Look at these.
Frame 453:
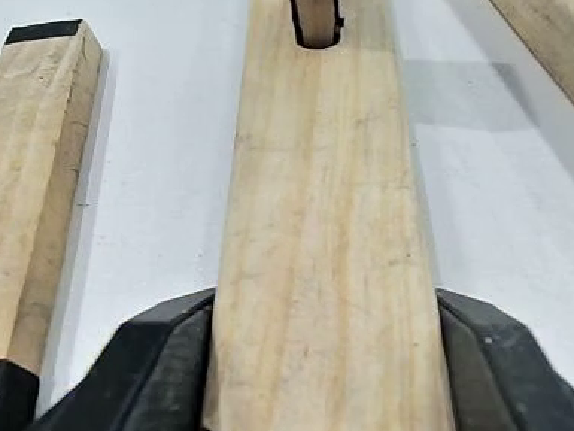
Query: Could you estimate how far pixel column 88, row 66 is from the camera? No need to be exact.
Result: 15 centimeters
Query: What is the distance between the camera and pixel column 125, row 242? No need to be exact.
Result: 11 centimeters
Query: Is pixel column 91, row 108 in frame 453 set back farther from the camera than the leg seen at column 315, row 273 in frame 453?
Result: Yes
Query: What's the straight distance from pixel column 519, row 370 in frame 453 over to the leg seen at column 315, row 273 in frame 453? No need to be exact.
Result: 4 centimeters
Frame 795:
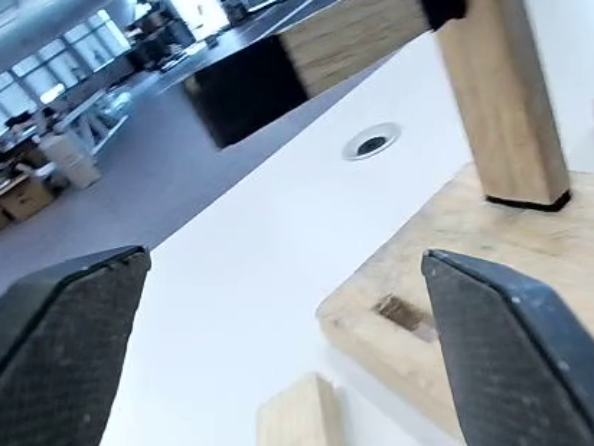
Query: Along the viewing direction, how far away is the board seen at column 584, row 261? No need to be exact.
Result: 18 centimeters
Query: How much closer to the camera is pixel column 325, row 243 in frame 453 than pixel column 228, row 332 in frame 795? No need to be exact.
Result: 21 centimeters
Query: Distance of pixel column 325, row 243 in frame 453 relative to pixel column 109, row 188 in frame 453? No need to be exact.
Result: 6 centimeters
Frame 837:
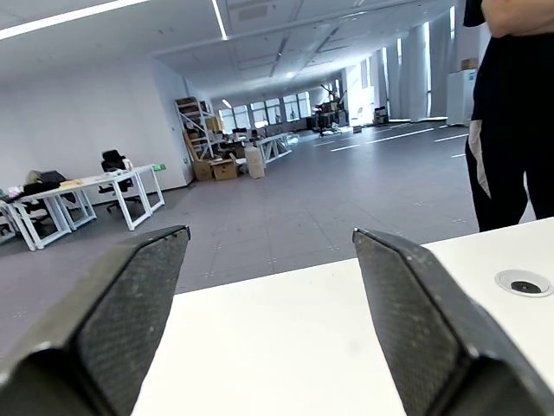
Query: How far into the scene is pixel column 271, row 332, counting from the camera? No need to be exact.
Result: 34 centimeters
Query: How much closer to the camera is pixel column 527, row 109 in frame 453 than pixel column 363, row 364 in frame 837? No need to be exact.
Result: 16 centimeters
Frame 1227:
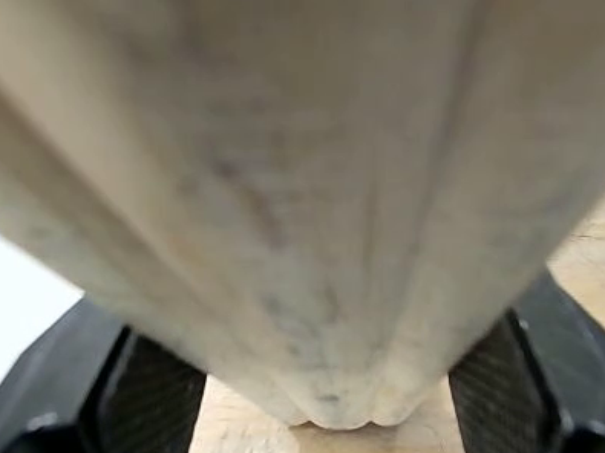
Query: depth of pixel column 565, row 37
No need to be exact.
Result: 3 centimeters
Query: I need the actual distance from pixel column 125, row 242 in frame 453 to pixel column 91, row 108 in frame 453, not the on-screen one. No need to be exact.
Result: 5 centimeters
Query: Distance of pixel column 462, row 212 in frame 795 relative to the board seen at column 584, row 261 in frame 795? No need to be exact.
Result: 7 centimeters
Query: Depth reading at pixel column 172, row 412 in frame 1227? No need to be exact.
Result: 7 centimeters
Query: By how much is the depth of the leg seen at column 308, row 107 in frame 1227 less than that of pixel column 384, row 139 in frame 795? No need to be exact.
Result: 37 centimeters
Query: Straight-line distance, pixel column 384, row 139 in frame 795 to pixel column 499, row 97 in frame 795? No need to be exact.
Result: 22 centimeters
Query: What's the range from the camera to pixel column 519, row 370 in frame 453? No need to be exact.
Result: 6 centimeters
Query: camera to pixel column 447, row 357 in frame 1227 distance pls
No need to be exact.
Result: 7 centimeters
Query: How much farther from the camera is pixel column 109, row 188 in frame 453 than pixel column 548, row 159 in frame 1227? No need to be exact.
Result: 8 centimeters
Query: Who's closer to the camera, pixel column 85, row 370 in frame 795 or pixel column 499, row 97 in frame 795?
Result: Pixel column 85, row 370 in frame 795
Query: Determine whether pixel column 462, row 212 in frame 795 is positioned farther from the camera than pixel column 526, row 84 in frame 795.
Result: Yes
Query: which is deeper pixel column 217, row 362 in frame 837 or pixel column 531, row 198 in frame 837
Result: Pixel column 531, row 198 in frame 837
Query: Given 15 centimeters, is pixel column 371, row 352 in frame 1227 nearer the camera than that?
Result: Yes
